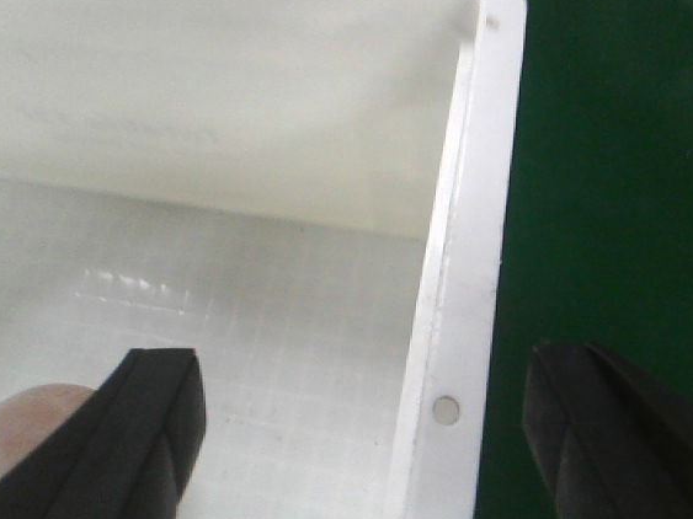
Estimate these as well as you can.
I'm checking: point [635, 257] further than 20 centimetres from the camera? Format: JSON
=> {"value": true}
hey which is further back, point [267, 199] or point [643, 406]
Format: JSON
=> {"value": "point [267, 199]"}
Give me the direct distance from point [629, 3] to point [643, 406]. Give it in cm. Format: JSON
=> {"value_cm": 45.3}
